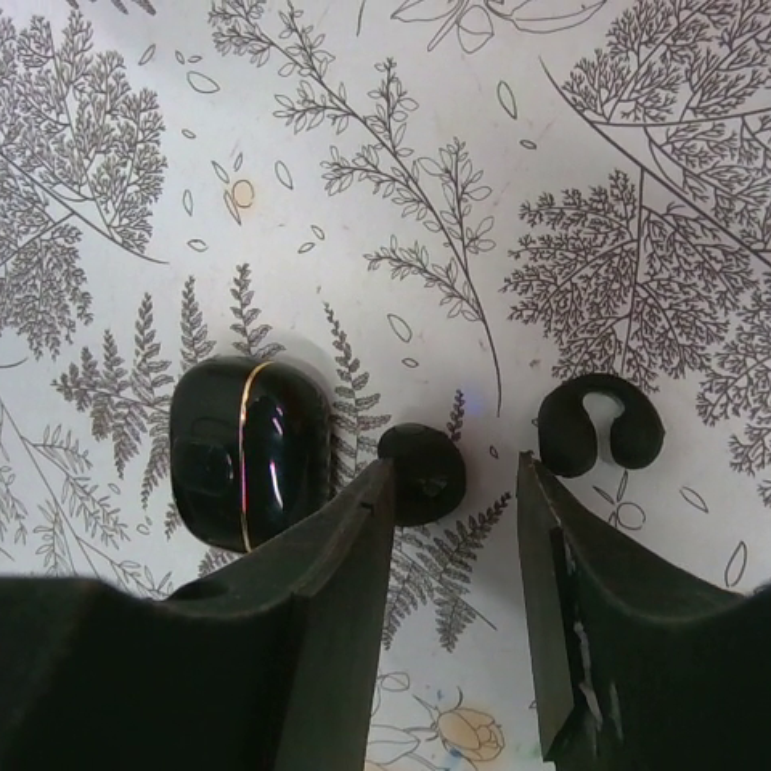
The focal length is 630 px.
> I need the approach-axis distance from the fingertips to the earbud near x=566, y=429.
Roughly 0.5 centimeters.
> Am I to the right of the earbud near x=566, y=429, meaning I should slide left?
No.
